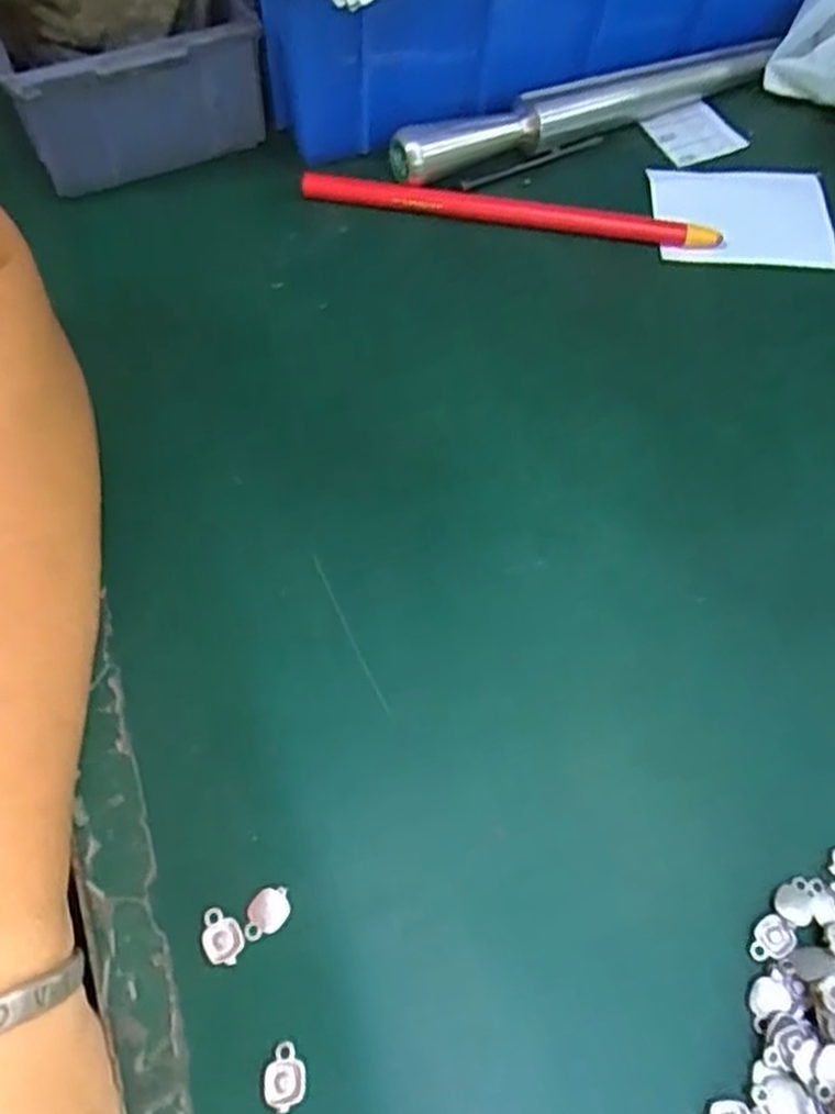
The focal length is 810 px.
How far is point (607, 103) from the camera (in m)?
0.345
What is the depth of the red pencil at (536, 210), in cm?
33.3
